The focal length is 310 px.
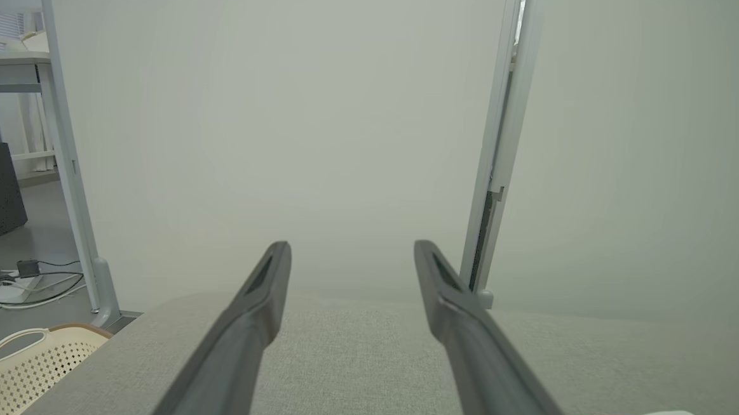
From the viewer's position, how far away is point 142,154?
29.26 inches

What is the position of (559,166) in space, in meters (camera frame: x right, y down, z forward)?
(0.424, -0.091, 0.702)

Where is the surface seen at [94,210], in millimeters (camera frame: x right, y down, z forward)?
(-734, 8, 788)

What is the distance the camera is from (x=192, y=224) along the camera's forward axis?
0.788m

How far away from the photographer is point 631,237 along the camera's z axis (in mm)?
727

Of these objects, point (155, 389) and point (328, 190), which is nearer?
point (155, 389)

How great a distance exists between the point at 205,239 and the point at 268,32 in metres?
0.521

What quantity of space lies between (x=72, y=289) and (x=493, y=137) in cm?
158.8

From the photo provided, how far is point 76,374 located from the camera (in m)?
0.310

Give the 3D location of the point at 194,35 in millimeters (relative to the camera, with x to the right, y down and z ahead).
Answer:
(-378, -375, 671)

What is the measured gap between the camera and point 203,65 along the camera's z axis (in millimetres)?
687

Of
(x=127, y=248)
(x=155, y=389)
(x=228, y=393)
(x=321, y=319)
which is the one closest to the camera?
(x=228, y=393)

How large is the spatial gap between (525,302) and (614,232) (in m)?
0.263

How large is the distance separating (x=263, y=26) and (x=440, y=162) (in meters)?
0.480

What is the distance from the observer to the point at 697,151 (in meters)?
0.669

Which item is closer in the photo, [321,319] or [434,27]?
[321,319]

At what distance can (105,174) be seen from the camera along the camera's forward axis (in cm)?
75.9

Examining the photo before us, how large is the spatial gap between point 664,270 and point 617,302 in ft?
0.436

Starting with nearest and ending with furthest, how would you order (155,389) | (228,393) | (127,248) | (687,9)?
(228,393), (155,389), (687,9), (127,248)

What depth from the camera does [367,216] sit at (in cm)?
76.3

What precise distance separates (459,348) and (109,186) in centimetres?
98.6

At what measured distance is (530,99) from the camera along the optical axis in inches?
26.52

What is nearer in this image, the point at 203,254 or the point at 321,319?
the point at 321,319
